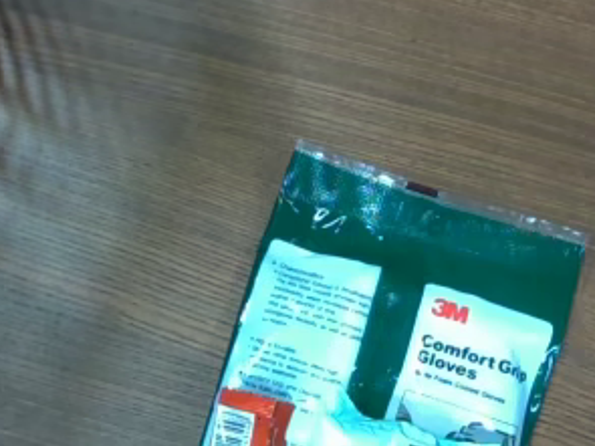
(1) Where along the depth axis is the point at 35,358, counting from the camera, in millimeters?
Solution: 292 mm
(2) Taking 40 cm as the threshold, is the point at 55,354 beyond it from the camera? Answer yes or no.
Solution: no
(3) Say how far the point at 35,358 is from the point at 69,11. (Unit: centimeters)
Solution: 16.9 cm
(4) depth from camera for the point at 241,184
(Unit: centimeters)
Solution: 31.0 cm
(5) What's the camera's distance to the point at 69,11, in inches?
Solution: 13.1 in
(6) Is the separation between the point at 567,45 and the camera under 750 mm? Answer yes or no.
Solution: yes
